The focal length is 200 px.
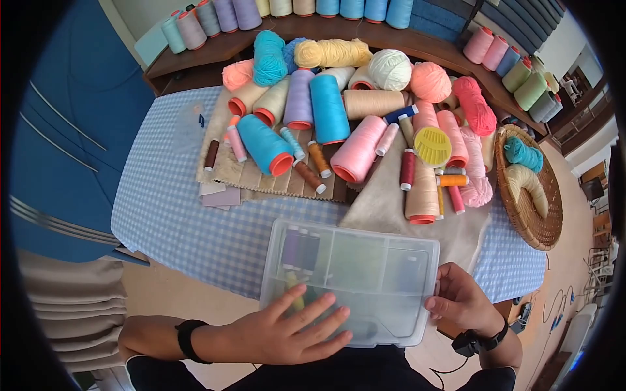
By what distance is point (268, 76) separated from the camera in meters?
0.296

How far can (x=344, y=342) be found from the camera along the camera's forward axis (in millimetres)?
189

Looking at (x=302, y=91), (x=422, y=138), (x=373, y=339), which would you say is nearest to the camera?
(x=373, y=339)

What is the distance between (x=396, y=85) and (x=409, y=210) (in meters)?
0.204

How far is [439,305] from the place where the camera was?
0.637ft

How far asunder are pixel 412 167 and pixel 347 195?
0.108 metres

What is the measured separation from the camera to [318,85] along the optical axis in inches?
11.16

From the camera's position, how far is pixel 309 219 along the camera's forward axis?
308 millimetres

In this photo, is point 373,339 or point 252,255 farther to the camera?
point 252,255

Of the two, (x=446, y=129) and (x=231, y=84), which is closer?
(x=446, y=129)

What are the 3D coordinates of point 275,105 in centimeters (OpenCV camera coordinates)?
(-7.1, -14.2, 30.8)

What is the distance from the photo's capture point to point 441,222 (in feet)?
0.902

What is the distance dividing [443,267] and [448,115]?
0.859ft

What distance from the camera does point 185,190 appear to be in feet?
1.077

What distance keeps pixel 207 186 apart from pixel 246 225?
0.319 feet

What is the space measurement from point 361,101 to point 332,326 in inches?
12.72

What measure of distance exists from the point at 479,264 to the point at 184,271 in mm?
547

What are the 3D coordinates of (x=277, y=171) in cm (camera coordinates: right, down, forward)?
(-6.0, -2.8, 28.9)

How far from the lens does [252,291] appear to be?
0.277 meters

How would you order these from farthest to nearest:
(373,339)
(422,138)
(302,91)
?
(302,91) → (422,138) → (373,339)

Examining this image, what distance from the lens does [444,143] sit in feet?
0.846

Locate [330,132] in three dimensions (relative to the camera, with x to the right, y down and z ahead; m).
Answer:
(0.019, -0.089, 0.295)

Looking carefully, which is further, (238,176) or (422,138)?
(238,176)
